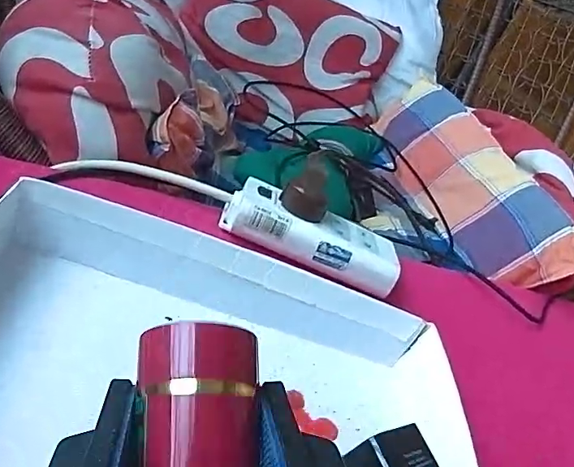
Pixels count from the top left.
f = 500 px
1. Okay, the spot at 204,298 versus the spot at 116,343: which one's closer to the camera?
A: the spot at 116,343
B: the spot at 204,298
A: the spot at 116,343
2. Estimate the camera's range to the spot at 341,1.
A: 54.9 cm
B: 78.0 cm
B: 78.0 cm
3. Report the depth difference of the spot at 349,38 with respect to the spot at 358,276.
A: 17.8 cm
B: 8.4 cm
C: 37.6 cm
C: 37.6 cm
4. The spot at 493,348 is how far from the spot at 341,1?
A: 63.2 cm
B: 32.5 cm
A: 63.2 cm
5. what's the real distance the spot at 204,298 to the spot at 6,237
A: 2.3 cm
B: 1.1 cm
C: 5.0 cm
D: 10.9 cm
D: 10.9 cm
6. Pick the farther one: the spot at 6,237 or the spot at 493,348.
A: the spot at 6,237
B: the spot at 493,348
B: the spot at 493,348
